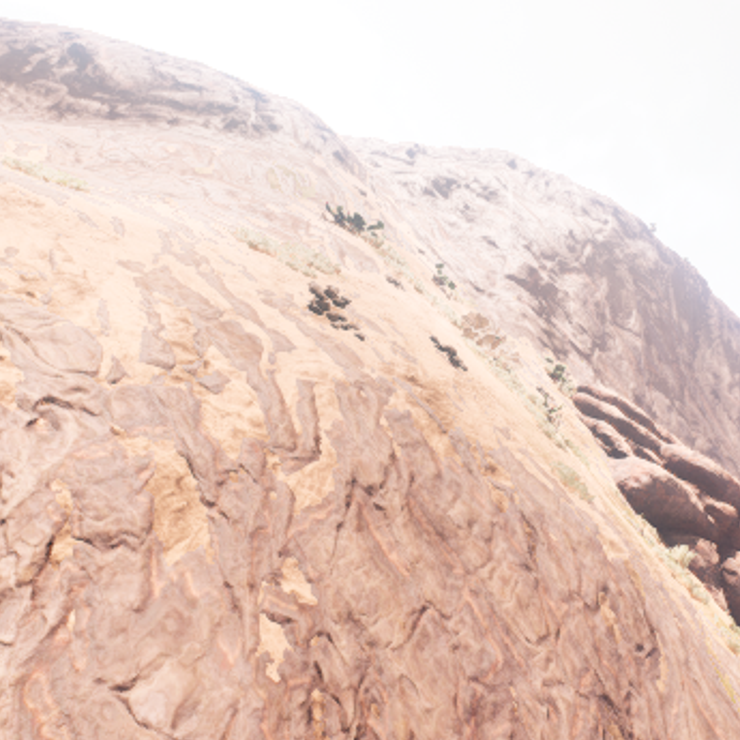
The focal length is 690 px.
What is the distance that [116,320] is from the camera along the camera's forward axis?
5289mm

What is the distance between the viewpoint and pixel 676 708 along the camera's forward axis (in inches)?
261

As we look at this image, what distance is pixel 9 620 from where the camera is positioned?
10.9 ft

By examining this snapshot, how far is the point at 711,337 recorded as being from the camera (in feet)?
140

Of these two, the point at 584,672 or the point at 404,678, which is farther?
the point at 584,672

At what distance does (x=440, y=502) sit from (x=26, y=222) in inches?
166

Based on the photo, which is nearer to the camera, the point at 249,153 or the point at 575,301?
the point at 249,153

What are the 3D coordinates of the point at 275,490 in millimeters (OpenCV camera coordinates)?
(-615, 818, 5054)

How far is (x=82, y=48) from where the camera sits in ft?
76.3

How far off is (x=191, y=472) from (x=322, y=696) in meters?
1.55

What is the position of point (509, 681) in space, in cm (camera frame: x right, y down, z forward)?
(111, 237, 539)

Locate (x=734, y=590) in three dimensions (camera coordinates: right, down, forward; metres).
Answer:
(7.78, 4.68, 13.98)

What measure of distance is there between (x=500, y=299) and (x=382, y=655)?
2001cm

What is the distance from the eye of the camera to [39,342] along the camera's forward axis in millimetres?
4583

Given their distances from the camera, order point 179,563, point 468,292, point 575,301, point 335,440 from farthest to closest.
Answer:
1. point 575,301
2. point 468,292
3. point 335,440
4. point 179,563

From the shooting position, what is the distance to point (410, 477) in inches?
248

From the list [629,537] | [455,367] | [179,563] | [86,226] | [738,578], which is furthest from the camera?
[738,578]

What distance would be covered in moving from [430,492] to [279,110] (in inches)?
711

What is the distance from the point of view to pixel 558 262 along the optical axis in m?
30.0

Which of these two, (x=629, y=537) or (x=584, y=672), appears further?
(x=629, y=537)

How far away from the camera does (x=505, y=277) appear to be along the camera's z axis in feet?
84.6

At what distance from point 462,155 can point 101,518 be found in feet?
116

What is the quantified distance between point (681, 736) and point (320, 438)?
14.7ft
